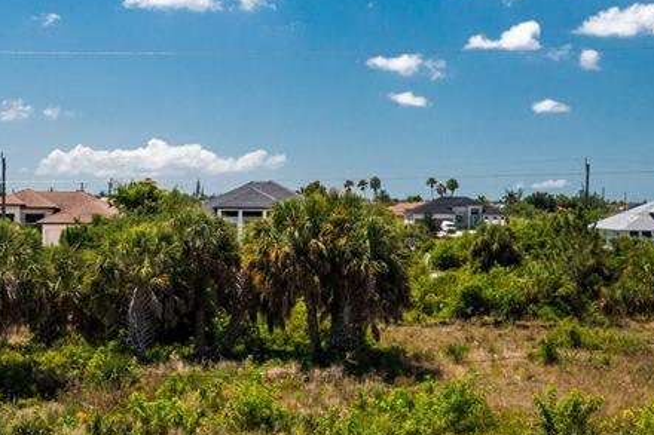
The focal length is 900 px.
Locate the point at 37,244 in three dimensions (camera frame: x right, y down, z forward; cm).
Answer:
(-779, 74, 2416)

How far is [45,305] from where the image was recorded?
74.2ft

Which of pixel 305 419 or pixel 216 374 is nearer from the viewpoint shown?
pixel 305 419

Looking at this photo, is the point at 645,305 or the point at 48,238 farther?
the point at 48,238

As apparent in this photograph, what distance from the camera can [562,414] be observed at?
15.1 metres

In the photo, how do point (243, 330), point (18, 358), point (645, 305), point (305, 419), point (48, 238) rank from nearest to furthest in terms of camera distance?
point (305, 419)
point (18, 358)
point (243, 330)
point (645, 305)
point (48, 238)

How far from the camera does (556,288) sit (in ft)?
117

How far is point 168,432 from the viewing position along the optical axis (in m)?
15.3

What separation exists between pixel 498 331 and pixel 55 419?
1931cm

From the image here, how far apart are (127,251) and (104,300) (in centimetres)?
160

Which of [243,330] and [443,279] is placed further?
[443,279]

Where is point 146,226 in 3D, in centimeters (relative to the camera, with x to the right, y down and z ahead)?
(-491, 26, 2440)

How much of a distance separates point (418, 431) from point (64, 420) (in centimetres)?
632

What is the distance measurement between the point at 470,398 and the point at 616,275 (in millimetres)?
22202

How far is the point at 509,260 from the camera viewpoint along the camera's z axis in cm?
4336

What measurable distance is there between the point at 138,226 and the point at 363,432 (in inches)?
469

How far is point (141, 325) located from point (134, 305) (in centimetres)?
62

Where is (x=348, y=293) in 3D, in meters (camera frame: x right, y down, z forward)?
(0.57, 2.06, 24.16)

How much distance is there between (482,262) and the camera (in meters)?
43.3

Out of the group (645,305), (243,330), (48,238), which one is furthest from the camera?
(48,238)

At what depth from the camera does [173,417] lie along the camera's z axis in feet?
53.1

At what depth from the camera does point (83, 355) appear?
22045 millimetres

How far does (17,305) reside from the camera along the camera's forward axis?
72.3 feet
